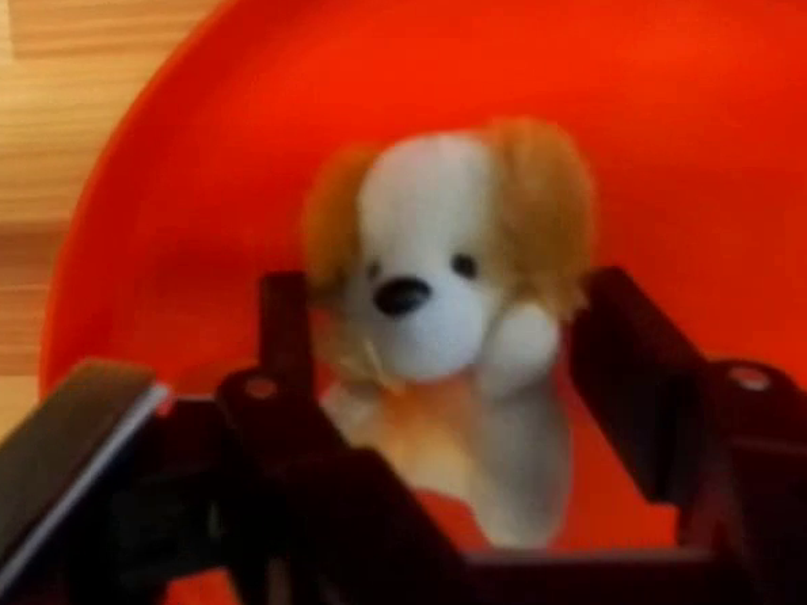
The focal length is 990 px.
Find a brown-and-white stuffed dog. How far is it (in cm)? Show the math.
Location: (445, 217)
Endpoints: (448, 133), (448, 495)
Size in pixels = 495 - 133 = 362 px
Real size ≈ 6.0 cm
Distance from the camera = focal length * real size / size in pixels = 990 * 6.0 / 362 = 16.4 cm
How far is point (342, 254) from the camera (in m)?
0.17
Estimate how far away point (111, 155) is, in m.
0.16
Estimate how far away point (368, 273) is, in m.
0.16
